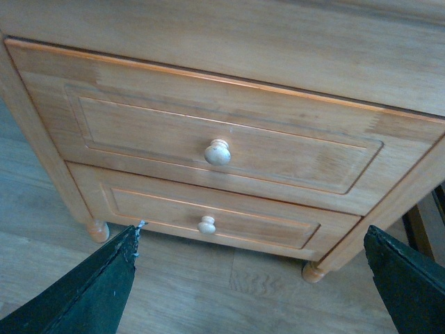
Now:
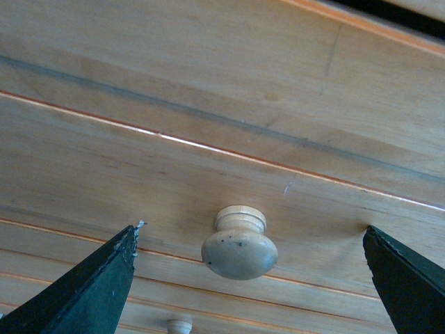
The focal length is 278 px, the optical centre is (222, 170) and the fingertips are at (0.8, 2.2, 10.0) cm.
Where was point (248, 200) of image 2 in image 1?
[219, 136]
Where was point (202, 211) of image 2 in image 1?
[204, 143]
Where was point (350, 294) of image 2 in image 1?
[278, 183]
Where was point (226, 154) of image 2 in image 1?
[208, 120]
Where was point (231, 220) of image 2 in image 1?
[213, 143]
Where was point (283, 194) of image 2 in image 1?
[230, 133]
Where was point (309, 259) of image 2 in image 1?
[251, 162]
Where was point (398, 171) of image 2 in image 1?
[263, 120]
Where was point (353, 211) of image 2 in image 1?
[257, 138]
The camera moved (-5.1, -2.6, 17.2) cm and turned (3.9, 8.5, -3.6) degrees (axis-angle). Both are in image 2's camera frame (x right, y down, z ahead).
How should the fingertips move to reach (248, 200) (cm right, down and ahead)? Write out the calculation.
In image 1: (219, 136)
Lens distortion: small
With the camera's turn undone = (219, 136) rotated by (-3.9, -8.5, 3.6) degrees = (179, 153)
Disparity in x = 179 − 248 = -69 px
Pixels from centre = 179 − 222 = -43 px
Depth = (focal length × move right − pixels from centre × move ahead) ÷ disparity = (278 × (-5.1) − (-43) × 17.2) ÷ (-69) = (-1417.8 − (-739.6)) ÷ (-69) = -678.2 ÷ (-69) = 9.8 cm
Right of the camera = (x − centre x) × depth ÷ focal length = (248 − 222) × 9.8 ÷ 278 = 0.9 cm
Down from the camera = (y − centre y) × depth ÷ focal length = (200 − 170) × 9.8 ÷ 278 = 1.1 cm
Offset = (right, down, depth) − fingertips = (0.9, 1.1, 9.8) − (0.8, 2.2, 10.0) = (0.1, -1.1, -0.2) cm
Between the fingers? maybe
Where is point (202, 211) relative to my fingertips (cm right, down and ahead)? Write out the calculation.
In image 1: (204, 143)
Lens distortion: small
With the camera's turn undone = (204, 143) rotated by (-3.9, -8.5, 3.6) degrees = (163, 159)
Disparity in y = 159 − 211 = -52 px
Pixels from centre = 159 − 170 = -11 px
Depth = (focal length × move down − pixels from centre × move ahead) ÷ disparity = (278 × (-2.6) − (-11) × 17.2) ÷ (-52) = (-722.8 − (-189.2)) ÷ (-52) = -533.6 ÷ (-52) = 10.3 cm
Right of the camera = (x − centre x) × depth ÷ focal length = (202 − 222) × 10.3 ÷ 278 = -0.7 cm
Down from the camera = (y − centre y) × depth ÷ focal length = (211 − 170) × 10.3 ÷ 278 = 1.5 cm
Offset = (right, down, depth) − fingertips = (-0.7, 1.5, 10.3) − (0.8, 2.2, 10.0) = (-1.5, -0.7, 0.3) cm
Between the fingers? maybe
